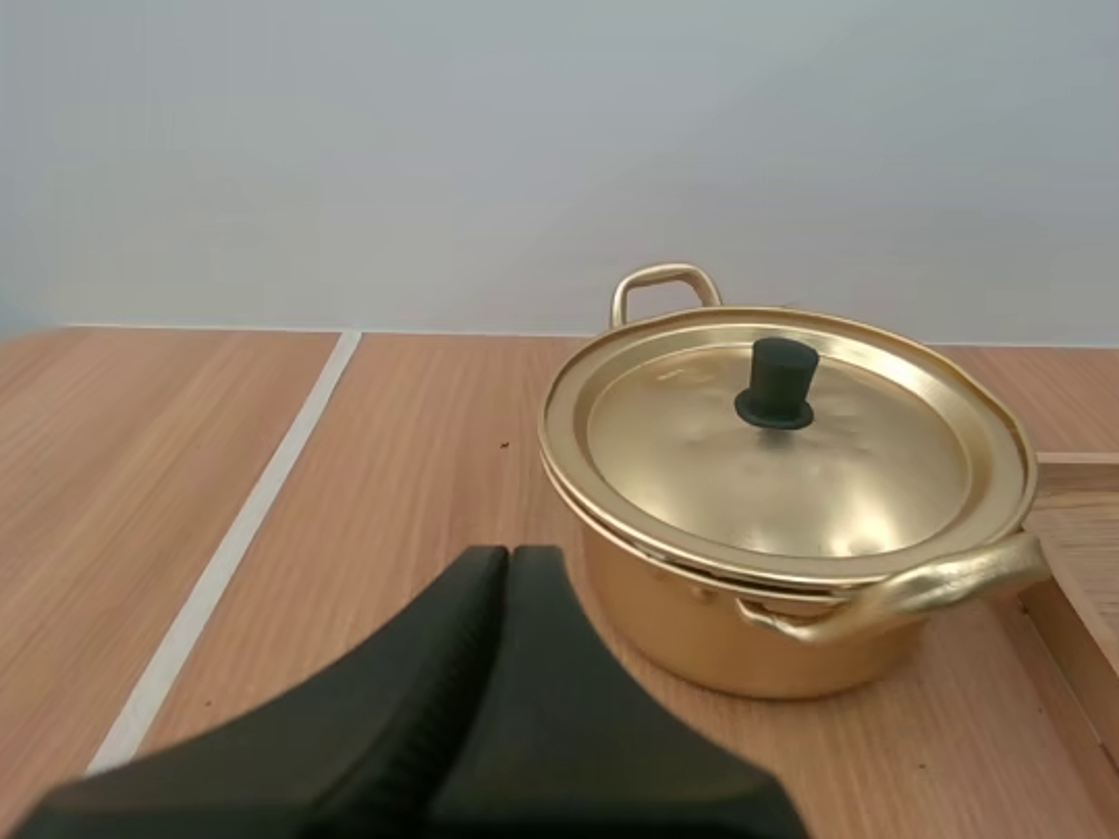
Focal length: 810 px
Give the depth of the pot at (x=789, y=484) relative to the camera. I need it in cm. Tell me briefly.
The pot at (x=789, y=484) lies at roughly 25.6 cm from the camera.
Could you tell me the width of the pot at (x=789, y=484) in cm? Tell me briefly.
The pot at (x=789, y=484) is roughly 15.8 cm across.
